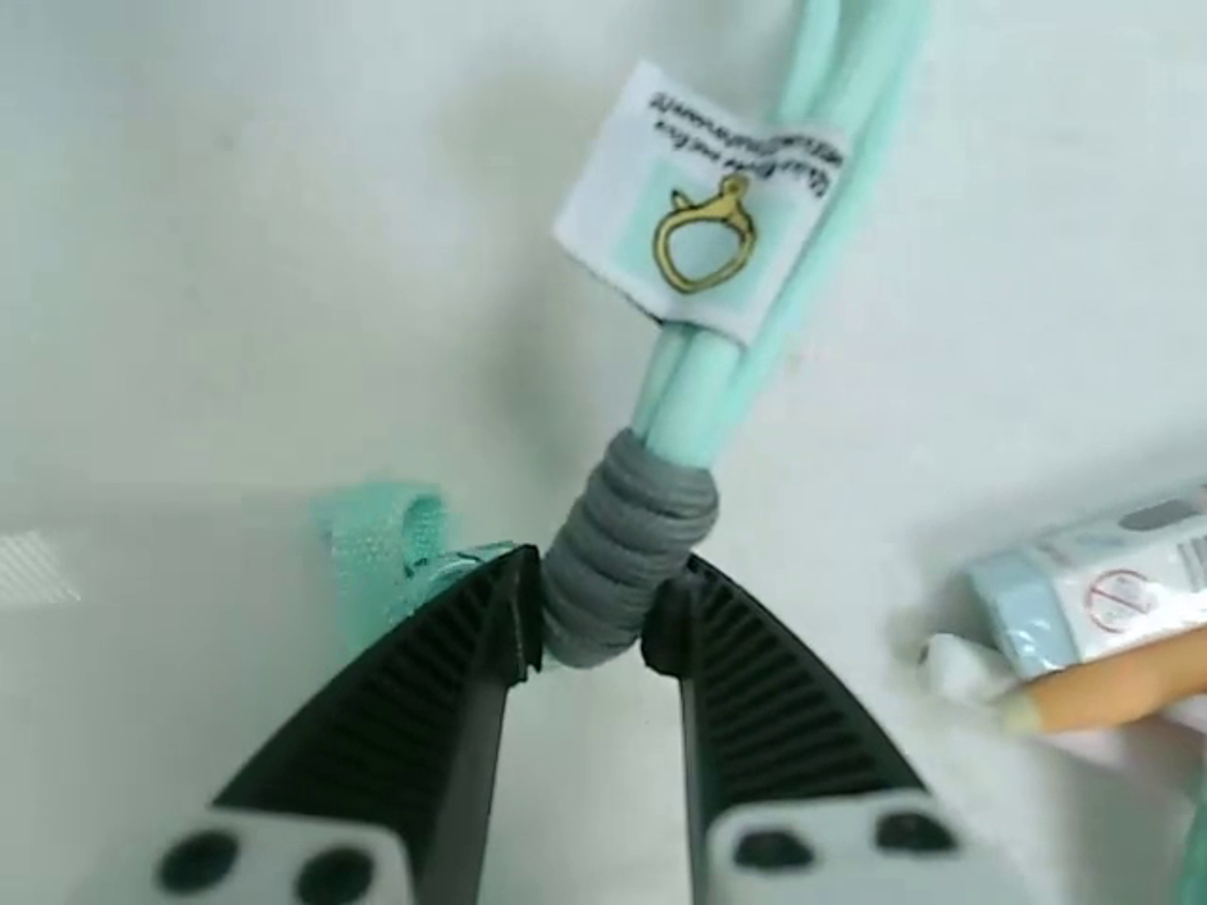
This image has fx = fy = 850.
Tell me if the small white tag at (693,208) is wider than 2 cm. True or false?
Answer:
True
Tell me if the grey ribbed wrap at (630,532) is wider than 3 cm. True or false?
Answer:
False
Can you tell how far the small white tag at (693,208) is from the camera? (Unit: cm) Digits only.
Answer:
12
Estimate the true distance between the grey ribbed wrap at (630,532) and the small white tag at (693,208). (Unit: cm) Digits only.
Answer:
5
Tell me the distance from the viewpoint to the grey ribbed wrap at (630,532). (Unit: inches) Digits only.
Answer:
5
